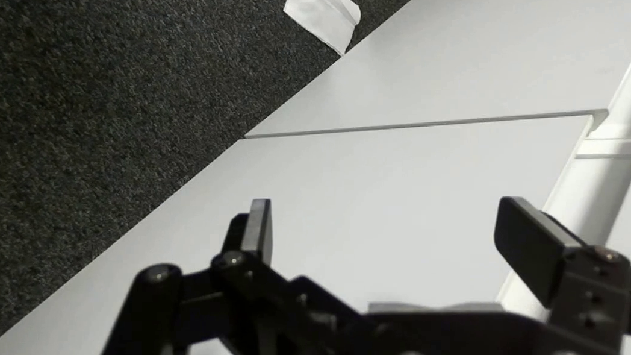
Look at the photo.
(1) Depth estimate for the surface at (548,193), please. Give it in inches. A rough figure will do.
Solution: 11 inches
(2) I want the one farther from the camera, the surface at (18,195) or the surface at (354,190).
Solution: The surface at (18,195)
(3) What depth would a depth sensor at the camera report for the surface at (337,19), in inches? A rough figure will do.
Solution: 39 inches
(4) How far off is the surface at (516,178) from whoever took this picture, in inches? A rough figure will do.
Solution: 11 inches
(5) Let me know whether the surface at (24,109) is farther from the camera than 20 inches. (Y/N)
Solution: Y
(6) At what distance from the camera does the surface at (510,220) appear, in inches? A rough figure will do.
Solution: 6 inches
